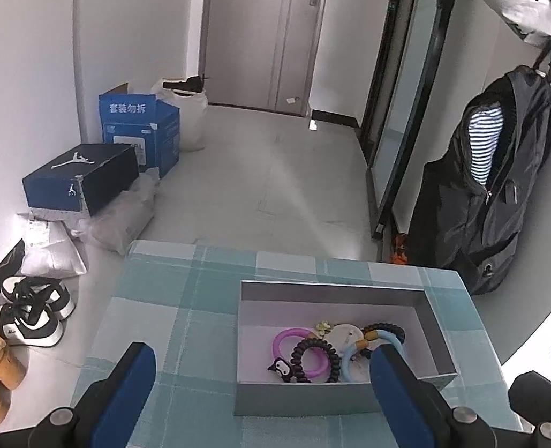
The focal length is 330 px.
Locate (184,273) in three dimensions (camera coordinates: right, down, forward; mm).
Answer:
(-101, 54, 353)

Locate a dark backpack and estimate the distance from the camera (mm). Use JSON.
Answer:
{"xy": [492, 178], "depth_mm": 463}

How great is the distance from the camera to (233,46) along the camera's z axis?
2.172 meters

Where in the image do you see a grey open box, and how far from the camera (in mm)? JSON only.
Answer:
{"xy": [304, 403], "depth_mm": 221}

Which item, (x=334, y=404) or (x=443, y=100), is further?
(x=443, y=100)

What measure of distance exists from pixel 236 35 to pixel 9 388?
240.5 centimetres

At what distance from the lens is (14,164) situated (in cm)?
77.3

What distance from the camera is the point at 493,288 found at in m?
0.540

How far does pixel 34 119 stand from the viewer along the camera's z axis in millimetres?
821

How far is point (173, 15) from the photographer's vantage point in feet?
5.621

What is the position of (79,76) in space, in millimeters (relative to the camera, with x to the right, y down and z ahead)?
(-745, -602, 1035)

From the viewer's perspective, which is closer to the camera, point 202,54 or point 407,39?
point 407,39

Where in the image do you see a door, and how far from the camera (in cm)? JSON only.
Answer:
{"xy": [267, 1], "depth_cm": 196.4}

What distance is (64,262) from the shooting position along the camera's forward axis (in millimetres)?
825

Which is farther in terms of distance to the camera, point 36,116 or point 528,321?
point 36,116

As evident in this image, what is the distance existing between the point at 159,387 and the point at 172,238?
0.863 metres

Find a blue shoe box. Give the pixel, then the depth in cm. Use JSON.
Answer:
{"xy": [82, 178], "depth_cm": 80.7}

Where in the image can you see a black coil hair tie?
[334,362]

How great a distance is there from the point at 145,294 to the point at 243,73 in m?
2.306

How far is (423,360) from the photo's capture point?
271 millimetres

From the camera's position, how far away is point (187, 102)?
55.91 inches

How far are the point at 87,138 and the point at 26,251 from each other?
0.578m

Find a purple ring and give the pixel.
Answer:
[280,338]
